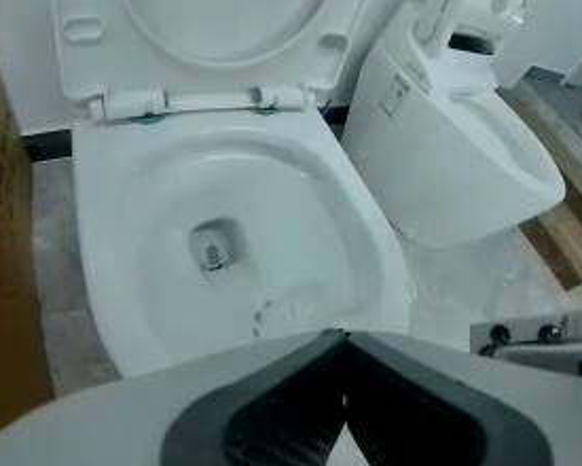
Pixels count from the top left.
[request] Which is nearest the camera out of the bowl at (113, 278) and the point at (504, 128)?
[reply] the bowl at (113, 278)
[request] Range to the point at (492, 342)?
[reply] ~0.173 m
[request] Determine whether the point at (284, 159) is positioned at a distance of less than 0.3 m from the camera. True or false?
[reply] false
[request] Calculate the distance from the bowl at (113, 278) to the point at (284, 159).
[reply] ~0.295 m
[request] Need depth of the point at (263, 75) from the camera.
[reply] ~0.392 m
